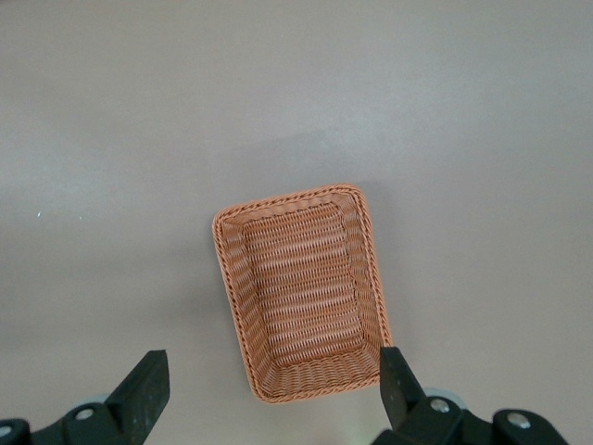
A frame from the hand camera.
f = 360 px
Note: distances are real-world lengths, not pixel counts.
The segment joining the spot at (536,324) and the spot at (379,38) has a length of 56.3 cm.
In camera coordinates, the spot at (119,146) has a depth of 60.6 cm.
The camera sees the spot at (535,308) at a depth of 62.9 cm.
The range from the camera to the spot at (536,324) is 63.3 cm.
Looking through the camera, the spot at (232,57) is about 58.0 cm away.
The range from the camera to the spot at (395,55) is 57.2 cm.
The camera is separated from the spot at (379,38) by 56.9 cm.
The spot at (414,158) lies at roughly 59.6 cm from the camera.
